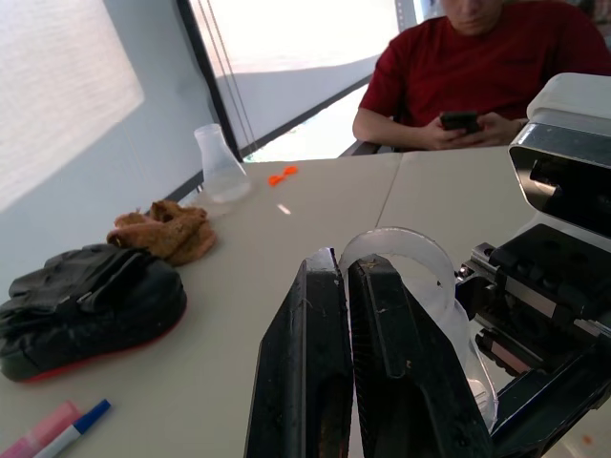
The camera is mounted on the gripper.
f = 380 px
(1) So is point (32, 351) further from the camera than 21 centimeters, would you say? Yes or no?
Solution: yes
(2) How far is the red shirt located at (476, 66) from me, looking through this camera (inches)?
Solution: 37.9 inches
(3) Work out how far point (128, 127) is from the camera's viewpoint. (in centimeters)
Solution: 85.1 centimeters
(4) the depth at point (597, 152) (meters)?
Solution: 0.103 meters
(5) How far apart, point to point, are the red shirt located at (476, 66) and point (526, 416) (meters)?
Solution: 1.049 meters
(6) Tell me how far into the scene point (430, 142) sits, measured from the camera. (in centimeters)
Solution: 94.7 centimeters
